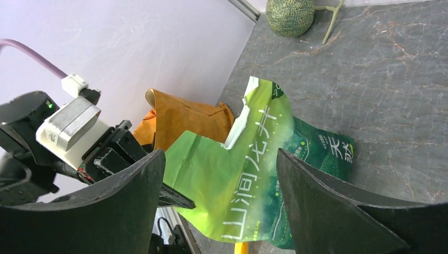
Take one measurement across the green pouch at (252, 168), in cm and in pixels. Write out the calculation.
Actual size ≈ 18.8 cm
Edge pixels: (203, 234), (293, 115)
Size in the image = sqrt((293 - 203)^2 + (234 - 115)^2) = 149 px
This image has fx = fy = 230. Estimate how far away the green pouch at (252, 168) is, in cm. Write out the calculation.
Distance from the camera = focal length * actual size / size in the image = 230 * 18.8 / 149 = 29.0 cm
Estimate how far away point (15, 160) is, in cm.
27.9
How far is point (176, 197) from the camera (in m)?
0.271
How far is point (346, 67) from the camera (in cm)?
45.4
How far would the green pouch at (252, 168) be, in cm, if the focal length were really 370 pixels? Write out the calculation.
Distance from the camera = focal length * actual size / size in the image = 370 * 18.8 / 149 = 46.7 cm
